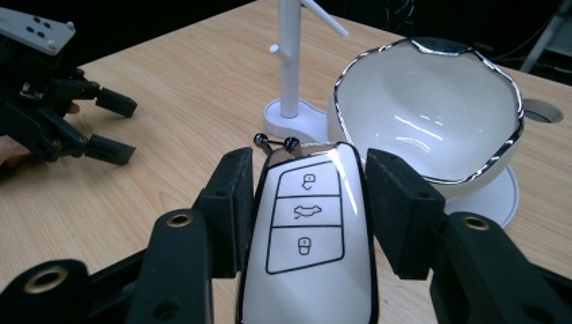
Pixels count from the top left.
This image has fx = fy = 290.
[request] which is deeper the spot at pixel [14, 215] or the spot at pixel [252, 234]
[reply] The spot at pixel [14, 215].
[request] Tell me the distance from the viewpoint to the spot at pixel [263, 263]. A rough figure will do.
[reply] 9 cm.
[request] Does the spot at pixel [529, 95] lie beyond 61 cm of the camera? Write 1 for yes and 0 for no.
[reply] 0
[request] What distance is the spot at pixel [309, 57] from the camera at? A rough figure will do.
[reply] 45 cm.
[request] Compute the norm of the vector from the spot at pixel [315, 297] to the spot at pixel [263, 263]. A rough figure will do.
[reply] 2 cm.
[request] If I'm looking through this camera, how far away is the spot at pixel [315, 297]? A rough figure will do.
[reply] 8 cm.
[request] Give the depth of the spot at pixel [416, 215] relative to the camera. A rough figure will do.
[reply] 7 cm.
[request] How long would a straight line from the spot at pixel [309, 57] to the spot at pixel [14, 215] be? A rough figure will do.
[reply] 40 cm.
